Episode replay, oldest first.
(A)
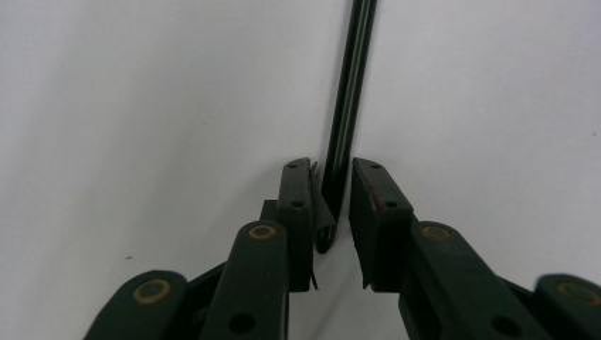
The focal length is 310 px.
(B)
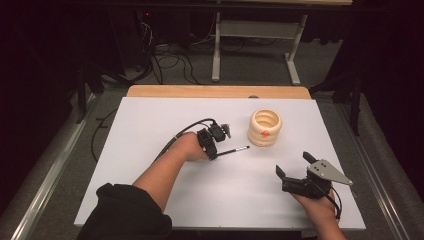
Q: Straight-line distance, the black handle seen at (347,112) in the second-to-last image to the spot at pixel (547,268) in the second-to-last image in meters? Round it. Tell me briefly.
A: About 0.10 m apart.
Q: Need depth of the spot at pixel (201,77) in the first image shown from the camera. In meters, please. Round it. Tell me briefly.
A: I'd say 0.10 m.
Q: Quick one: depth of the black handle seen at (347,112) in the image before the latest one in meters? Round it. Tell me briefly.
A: I'd estimate 0.10 m.
